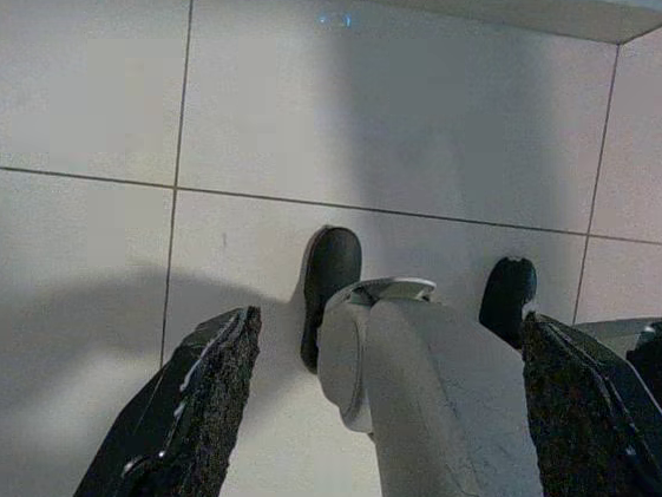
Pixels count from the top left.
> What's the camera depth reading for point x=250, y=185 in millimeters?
609mm.
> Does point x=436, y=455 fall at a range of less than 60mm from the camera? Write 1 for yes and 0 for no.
0
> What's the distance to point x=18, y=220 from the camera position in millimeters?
572mm.
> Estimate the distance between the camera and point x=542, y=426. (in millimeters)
99mm.
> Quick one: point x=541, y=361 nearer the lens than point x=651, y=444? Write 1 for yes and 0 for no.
0
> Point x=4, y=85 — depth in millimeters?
552mm.
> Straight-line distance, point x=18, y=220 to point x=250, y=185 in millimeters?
284mm.
